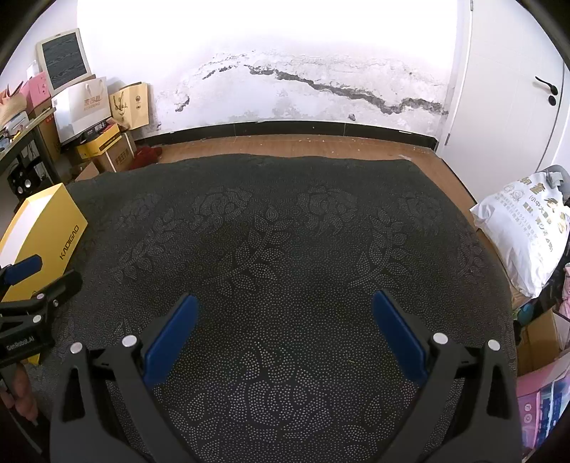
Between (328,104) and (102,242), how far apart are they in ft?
4.834

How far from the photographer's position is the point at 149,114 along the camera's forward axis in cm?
124.1

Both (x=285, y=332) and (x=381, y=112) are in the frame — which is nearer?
(x=285, y=332)

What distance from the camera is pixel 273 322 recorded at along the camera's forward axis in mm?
203

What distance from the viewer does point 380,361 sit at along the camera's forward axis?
0.557 ft

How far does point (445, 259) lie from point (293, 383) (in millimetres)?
250

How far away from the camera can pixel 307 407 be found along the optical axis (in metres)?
0.146

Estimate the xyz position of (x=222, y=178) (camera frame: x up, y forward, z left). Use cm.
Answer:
(9.7, 36.2, 11.3)

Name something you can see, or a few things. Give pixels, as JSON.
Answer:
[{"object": "white printed sack", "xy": [523, 228]}, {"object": "box", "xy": [53, 228]}, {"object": "white door", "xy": [516, 89]}]

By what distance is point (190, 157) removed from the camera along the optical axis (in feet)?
4.245

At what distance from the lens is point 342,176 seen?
363 mm

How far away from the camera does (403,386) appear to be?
0.148m

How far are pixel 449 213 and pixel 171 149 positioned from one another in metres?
1.709

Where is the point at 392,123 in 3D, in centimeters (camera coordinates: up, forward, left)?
(81.9, 132.9, -78.2)

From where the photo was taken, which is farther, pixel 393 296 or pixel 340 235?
pixel 340 235

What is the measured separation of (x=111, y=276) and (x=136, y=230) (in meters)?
0.087

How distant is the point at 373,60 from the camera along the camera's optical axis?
3.255 feet
